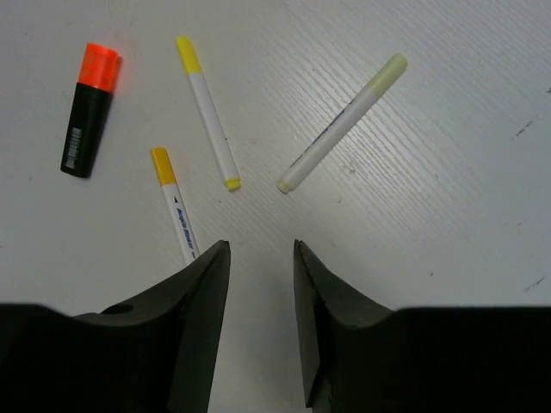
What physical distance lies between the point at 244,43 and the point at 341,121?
96 mm

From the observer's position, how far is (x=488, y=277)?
229 mm

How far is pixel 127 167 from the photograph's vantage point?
0.276 meters

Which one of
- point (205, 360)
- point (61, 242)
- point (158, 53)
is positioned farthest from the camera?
point (61, 242)

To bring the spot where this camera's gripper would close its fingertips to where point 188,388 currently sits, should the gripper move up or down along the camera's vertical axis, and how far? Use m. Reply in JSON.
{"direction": "down", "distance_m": 0.027}

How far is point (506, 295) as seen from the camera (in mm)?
227

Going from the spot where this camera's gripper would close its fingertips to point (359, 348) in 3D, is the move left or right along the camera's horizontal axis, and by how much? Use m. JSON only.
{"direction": "right", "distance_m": 0.018}

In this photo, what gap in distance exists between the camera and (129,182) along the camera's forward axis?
0.905 feet

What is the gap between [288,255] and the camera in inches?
9.98

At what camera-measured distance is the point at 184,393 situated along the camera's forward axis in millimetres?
79

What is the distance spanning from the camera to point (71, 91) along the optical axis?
0.283 metres

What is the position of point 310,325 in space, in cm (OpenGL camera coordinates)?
(1.0, -3.1, -9.3)

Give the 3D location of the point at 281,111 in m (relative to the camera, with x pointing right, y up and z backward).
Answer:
(0.004, 0.074, -0.250)

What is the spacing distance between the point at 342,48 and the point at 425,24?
0.190 feet

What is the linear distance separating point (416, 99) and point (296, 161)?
93 mm

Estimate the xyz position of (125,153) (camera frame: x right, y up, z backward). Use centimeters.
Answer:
(-12.4, 4.8, -27.6)

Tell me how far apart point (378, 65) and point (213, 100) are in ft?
0.405

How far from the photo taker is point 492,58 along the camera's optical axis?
0.732ft

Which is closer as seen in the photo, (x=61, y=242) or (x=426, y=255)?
(x=426, y=255)

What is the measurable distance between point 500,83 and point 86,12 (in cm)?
32.3

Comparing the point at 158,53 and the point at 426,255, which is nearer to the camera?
the point at 426,255

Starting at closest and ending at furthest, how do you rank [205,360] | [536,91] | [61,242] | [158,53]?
[205,360] < [536,91] < [158,53] < [61,242]

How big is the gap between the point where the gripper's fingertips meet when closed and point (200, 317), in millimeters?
60

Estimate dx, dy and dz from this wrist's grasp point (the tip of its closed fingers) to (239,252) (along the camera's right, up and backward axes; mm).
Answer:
(-21, -15, -111)

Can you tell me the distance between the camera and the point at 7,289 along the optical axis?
0.994 ft

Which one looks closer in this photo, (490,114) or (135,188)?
(490,114)

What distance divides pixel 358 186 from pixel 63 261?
0.842 feet
